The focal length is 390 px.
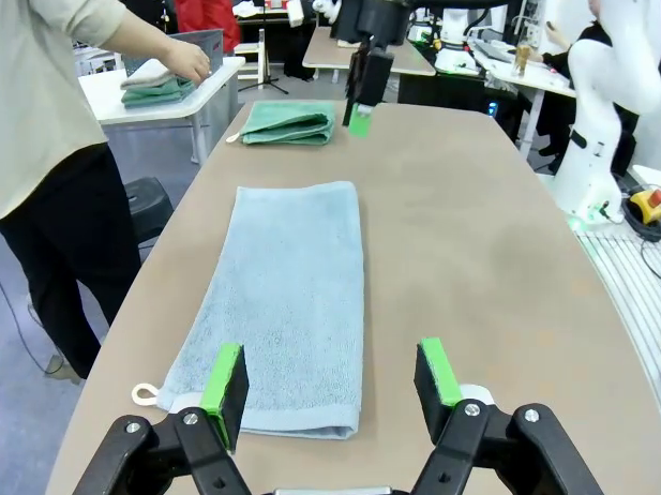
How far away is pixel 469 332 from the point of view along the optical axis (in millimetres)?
378

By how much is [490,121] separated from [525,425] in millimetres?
886

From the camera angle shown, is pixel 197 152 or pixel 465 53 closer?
pixel 197 152

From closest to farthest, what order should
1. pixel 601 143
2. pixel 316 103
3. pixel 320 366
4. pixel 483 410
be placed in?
pixel 483 410 → pixel 320 366 → pixel 601 143 → pixel 316 103

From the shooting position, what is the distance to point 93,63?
2629mm

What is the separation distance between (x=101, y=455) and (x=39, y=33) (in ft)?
2.089

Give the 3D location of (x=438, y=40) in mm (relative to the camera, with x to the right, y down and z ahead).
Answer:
(544, -1045, 1719)

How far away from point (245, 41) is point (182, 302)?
410.9cm

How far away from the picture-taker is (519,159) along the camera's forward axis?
691mm

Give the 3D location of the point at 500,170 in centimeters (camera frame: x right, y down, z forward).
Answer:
(30.7, -13.9, 64.8)

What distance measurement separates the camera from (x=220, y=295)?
41.1 cm

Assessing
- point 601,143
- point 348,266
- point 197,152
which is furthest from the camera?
point 197,152

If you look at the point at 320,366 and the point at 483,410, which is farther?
the point at 320,366

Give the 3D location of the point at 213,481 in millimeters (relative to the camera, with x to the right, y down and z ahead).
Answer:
(-27, 54, 75)

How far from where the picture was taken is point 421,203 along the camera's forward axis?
55.6cm

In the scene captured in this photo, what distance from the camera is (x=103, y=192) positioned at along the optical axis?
2.034 feet

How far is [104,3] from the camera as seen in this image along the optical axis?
436 mm

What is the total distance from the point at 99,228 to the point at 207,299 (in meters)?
0.386

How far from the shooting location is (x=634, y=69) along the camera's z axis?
50.0cm

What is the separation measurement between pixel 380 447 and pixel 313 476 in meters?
0.060

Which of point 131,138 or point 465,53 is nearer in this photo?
point 465,53

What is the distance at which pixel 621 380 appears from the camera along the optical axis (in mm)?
319

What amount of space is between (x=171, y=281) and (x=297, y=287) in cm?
14.8
